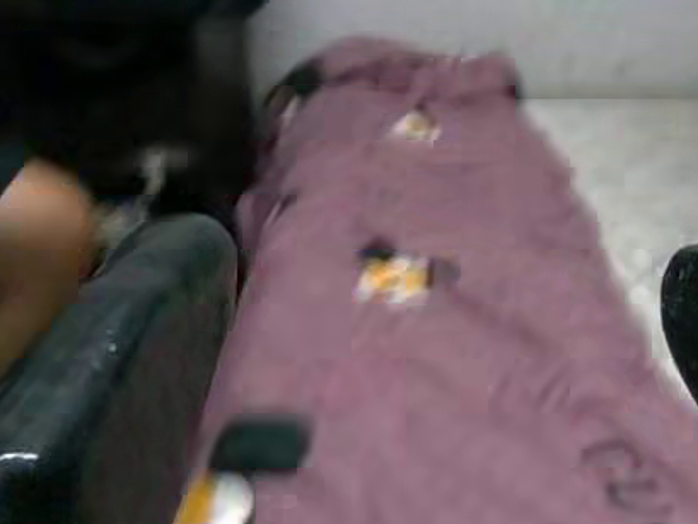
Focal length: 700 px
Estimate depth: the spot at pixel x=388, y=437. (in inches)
roughly 22.9 in
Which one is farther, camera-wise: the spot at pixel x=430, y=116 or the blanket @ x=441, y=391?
the spot at pixel x=430, y=116
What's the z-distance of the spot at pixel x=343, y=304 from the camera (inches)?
roughly 30.1 in
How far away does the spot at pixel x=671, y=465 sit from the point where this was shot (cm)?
roughly 51.4 cm
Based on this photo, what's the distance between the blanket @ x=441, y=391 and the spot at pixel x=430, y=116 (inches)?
roughly 27.0 in
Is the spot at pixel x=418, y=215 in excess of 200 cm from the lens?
no
